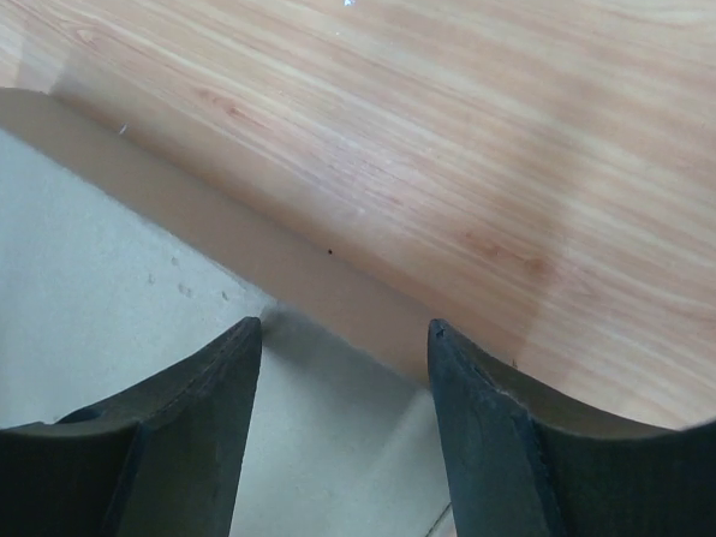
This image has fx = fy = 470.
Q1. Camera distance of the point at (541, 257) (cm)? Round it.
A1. 18 cm.

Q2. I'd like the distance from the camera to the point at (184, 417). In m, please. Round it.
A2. 0.08 m.

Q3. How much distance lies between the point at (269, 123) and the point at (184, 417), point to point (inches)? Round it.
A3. 6 in.

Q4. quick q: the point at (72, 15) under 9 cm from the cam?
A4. No.

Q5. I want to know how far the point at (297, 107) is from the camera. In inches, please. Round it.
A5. 8 in.

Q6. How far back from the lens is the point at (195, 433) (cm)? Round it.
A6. 9 cm.

